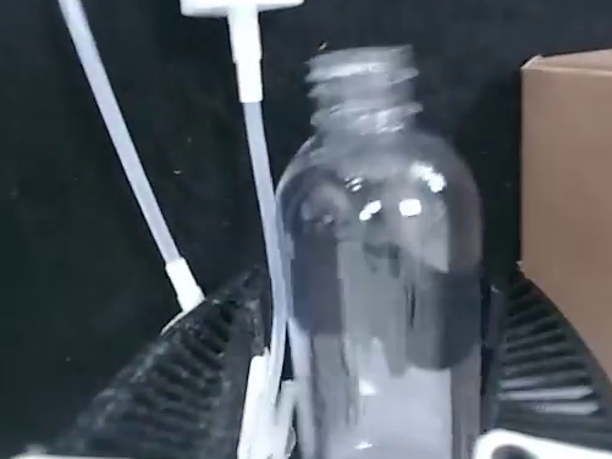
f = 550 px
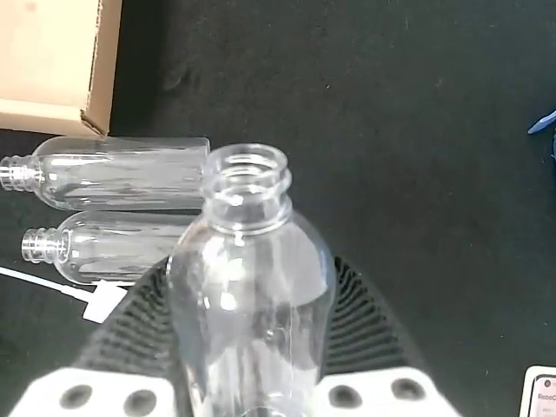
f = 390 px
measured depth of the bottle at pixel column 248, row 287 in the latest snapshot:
10.3 centimetres
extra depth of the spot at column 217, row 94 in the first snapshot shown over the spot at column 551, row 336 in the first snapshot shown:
2.1 centimetres
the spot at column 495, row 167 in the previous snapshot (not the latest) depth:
13.9 centimetres
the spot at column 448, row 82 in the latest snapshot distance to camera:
27.7 centimetres
